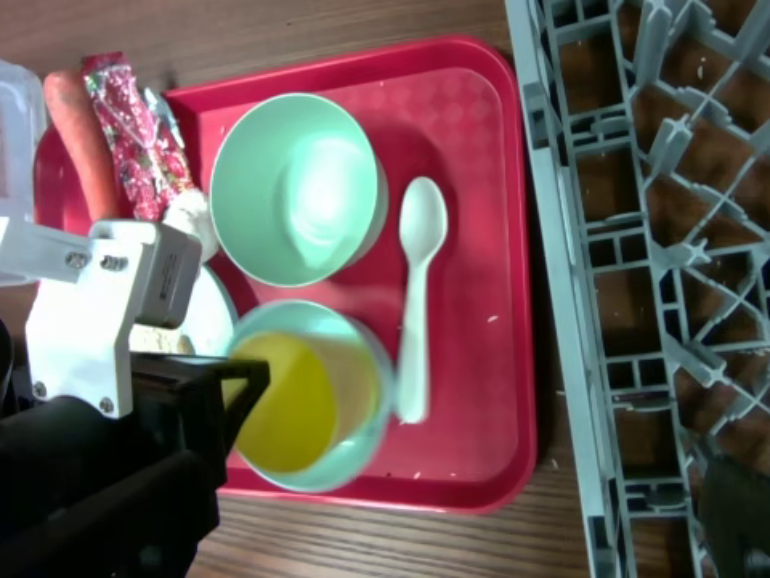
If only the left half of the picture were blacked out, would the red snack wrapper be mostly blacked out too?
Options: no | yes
yes
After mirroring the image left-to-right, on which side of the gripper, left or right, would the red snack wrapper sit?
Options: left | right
right
